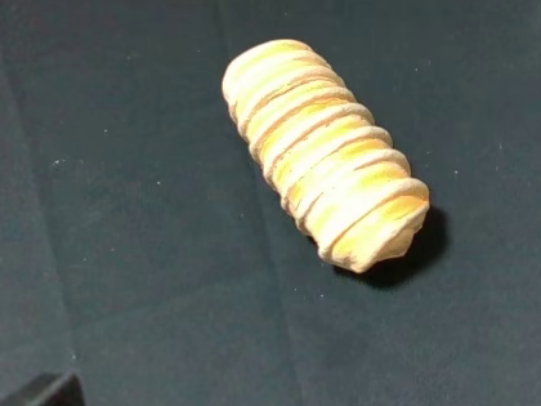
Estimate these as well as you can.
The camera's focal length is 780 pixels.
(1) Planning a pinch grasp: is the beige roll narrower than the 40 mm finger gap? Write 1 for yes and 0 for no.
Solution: 0
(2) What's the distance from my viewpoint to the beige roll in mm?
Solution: around 359 mm
